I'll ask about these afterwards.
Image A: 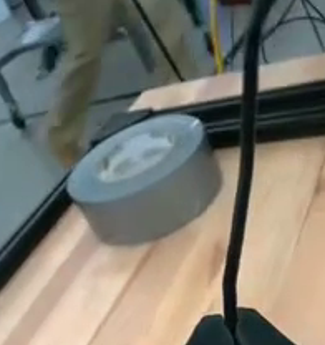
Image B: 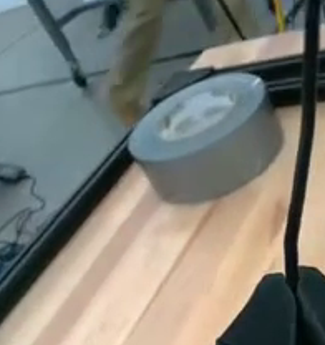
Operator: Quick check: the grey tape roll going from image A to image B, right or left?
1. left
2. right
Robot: 2
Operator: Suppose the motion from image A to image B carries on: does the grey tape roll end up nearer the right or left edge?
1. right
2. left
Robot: 1
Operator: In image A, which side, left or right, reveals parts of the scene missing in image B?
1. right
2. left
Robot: 1
